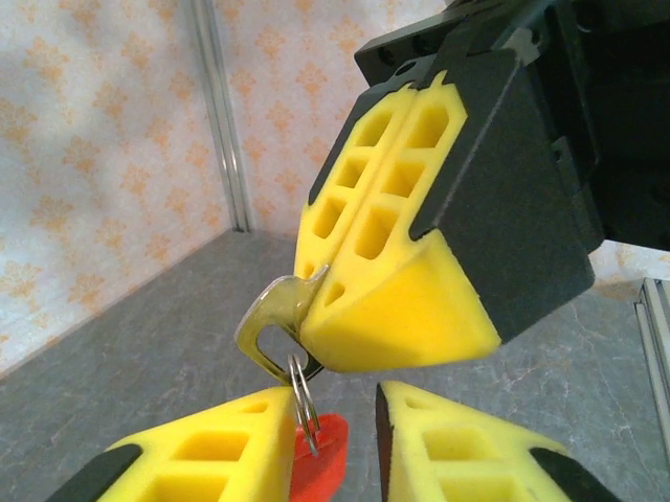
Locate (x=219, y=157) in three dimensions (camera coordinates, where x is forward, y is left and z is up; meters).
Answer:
(0.824, 0.222, 0.190)

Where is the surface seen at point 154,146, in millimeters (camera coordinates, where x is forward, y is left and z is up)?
(693, 297, 178)

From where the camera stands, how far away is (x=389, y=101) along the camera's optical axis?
0.099 m

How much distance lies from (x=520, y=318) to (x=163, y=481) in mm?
74

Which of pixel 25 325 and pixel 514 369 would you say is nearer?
pixel 514 369

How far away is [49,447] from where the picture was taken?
0.421 m

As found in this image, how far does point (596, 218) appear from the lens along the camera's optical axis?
103mm

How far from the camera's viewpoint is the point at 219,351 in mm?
530

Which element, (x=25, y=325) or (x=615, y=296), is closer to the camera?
(x=25, y=325)

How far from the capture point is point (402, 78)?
0.102m

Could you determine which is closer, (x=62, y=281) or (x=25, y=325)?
(x=25, y=325)

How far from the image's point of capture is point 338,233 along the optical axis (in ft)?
0.303

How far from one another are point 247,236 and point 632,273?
25.72 inches

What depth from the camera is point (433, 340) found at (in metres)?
0.084

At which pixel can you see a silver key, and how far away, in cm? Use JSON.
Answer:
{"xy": [269, 316], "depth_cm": 8.6}

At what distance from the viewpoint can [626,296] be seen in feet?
2.011

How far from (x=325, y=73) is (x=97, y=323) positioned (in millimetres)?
527

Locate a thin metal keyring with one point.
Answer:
(302, 396)

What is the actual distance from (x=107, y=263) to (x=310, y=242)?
2.130 feet
